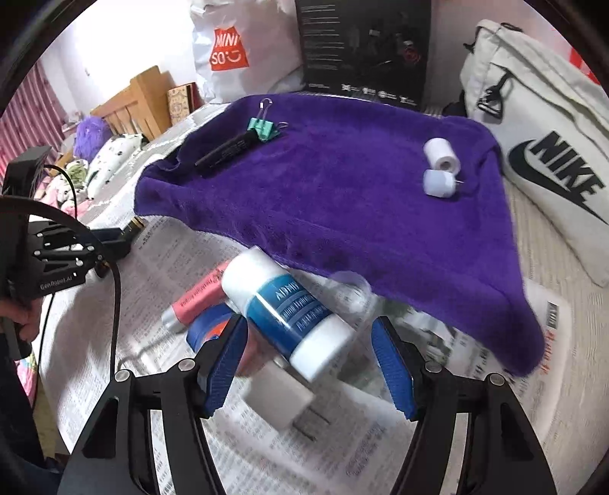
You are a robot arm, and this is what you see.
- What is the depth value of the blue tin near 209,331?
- Around 12.1 centimetres.
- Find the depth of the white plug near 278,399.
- Around 9.5 centimetres.
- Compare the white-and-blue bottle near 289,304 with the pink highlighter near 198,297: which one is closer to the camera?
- The white-and-blue bottle.
